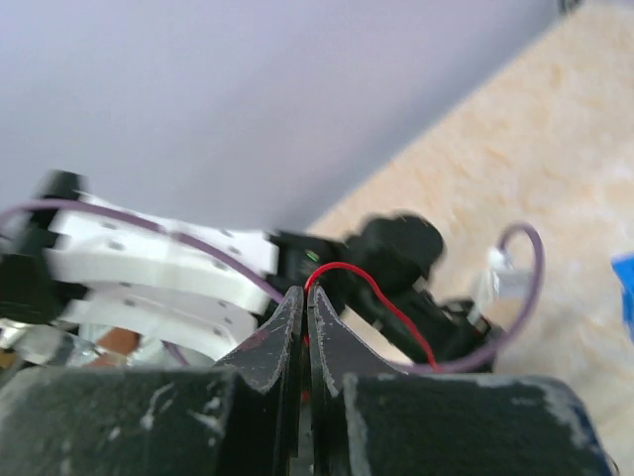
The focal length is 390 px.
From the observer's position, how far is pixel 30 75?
19.95 inches

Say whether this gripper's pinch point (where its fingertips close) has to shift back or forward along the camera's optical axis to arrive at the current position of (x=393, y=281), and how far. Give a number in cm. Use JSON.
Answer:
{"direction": "forward", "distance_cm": 17.9}

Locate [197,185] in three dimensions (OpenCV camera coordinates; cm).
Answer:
(-21.0, -9.8, 68.5)

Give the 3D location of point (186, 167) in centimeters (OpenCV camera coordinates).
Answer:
(-22.1, -12.6, 65.8)

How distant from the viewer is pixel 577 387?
1.290ft

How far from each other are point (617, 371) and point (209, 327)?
42.3 centimetres

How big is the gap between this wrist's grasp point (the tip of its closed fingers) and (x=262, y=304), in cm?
20.1

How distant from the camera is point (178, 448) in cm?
3.0

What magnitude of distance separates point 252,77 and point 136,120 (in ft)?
0.62

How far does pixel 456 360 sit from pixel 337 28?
1.720 feet

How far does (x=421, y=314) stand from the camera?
1.151ft

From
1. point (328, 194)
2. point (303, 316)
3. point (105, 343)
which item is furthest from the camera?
point (105, 343)

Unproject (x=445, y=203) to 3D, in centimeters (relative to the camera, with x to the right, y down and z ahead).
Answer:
(20.1, -5.9, 60.8)

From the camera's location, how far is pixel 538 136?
58.0 centimetres

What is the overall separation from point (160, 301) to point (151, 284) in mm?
61

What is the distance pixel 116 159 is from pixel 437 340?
54.4cm

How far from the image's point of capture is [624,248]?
43.6 cm

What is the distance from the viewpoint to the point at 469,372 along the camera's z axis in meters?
0.34

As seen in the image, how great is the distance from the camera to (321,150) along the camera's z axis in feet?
2.40

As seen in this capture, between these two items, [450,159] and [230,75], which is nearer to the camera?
[230,75]

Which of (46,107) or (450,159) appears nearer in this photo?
(46,107)

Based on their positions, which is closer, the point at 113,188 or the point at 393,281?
the point at 393,281

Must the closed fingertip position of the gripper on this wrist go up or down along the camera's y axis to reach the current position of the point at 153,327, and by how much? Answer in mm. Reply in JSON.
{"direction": "down", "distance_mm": 71}

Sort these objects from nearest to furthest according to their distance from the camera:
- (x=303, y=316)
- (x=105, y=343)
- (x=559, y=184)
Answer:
(x=303, y=316) → (x=559, y=184) → (x=105, y=343)

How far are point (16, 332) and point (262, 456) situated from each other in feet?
2.66

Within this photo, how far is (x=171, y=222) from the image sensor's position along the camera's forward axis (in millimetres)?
344

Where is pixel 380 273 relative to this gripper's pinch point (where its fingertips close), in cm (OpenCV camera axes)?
(5.7, 0.7, 17.6)
